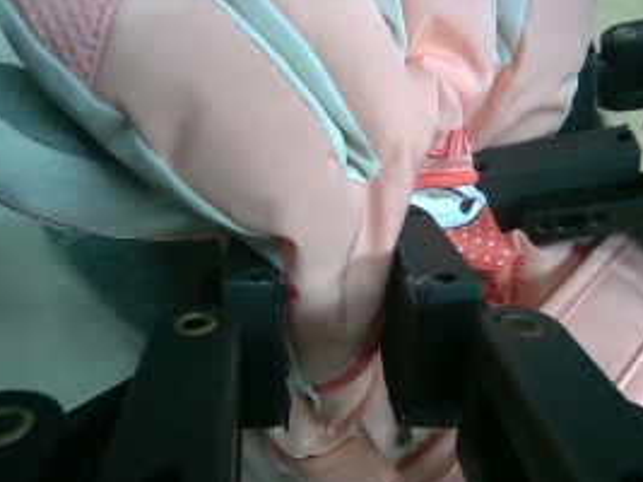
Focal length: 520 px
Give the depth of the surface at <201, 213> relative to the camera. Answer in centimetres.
Roughly 7.7cm.
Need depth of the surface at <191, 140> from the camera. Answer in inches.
Approximately 2.7in.
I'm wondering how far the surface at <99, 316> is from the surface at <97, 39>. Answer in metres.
roughly 0.114m
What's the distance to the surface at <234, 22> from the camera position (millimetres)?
Roughly 66mm.
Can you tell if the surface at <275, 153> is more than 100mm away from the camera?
No.
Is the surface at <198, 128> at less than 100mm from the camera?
Yes.
